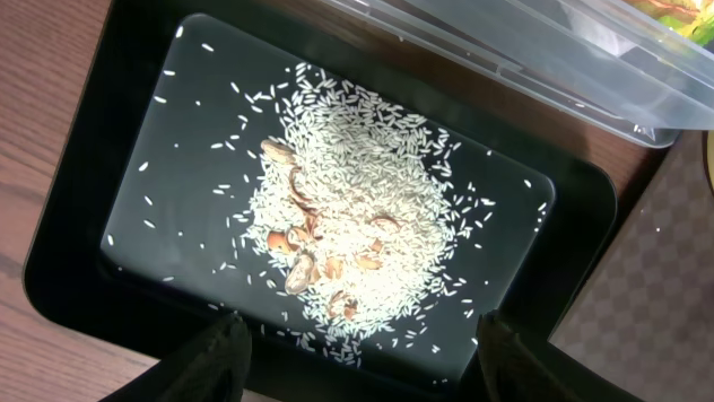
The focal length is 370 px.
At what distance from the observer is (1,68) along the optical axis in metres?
0.202

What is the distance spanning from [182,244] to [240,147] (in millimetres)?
69

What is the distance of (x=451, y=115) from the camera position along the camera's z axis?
213 millimetres

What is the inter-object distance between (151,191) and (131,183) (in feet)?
0.040

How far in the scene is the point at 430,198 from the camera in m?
0.224

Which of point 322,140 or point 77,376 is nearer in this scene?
point 322,140

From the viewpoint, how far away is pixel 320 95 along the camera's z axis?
211 mm

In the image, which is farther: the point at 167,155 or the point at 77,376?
the point at 77,376

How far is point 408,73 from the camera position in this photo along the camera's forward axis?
20.2 centimetres

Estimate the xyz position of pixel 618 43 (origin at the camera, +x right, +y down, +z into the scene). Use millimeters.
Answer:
(131, -79, 181)

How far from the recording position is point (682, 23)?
0.584 feet

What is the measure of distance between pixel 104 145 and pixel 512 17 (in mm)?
220

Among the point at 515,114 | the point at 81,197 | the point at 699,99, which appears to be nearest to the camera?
the point at 699,99

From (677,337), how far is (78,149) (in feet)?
1.271

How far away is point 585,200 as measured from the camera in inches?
8.35

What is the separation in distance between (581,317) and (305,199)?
20.2 centimetres

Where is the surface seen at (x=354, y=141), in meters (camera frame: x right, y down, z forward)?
(-0.002, -0.035, 0.216)

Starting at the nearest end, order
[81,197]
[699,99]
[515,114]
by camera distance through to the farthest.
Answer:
[699,99], [81,197], [515,114]

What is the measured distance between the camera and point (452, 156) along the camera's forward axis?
22.2cm

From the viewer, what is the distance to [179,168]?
21.3 centimetres

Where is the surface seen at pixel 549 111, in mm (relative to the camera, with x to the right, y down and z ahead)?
(118, -55, 224)

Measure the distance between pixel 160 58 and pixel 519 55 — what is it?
200mm

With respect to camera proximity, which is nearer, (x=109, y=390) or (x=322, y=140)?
(x=322, y=140)
